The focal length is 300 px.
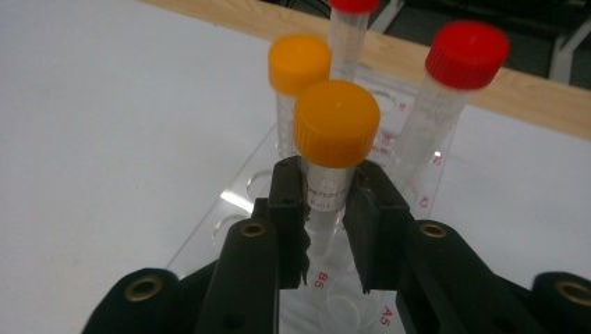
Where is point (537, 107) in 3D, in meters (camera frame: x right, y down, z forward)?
(0.225, -0.055, 0.279)

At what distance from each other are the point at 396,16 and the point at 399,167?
1587 millimetres

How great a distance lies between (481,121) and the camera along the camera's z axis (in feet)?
0.800

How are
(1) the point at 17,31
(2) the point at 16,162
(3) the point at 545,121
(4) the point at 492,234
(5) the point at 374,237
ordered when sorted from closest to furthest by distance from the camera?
(5) the point at 374,237
(4) the point at 492,234
(2) the point at 16,162
(3) the point at 545,121
(1) the point at 17,31

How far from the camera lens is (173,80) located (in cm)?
27.1

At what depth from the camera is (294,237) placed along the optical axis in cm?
7.7

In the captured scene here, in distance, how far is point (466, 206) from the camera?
0.201 meters

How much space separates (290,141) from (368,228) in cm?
4.0

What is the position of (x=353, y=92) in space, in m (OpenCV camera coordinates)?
(0.012, -0.015, 0.062)

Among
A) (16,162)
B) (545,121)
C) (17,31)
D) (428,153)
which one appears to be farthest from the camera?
(17,31)

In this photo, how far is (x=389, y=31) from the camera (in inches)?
54.82

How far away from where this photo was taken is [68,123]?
24.1 centimetres

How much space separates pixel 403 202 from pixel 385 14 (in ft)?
5.190

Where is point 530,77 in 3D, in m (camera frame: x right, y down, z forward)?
(0.238, -0.091, 0.304)

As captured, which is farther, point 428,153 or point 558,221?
point 558,221

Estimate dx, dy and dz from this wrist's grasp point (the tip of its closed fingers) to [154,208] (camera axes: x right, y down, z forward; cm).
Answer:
(-10.1, 2.1, 8.6)

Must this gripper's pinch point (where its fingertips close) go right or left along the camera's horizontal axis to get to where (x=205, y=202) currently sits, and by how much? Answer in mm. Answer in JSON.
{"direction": "left", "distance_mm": 68}

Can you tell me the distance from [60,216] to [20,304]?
52mm

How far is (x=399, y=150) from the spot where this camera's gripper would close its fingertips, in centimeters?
4.2

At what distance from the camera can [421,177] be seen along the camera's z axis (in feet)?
0.427

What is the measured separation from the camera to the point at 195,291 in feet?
0.217

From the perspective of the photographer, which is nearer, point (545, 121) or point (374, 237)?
point (374, 237)

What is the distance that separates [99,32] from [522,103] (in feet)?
1.395

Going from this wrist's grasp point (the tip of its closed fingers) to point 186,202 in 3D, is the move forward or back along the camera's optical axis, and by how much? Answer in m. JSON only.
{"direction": "forward", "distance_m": 0.089}

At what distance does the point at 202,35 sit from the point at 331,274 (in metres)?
0.297

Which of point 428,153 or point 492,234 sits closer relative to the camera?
point 428,153

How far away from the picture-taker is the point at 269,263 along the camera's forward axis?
60 mm
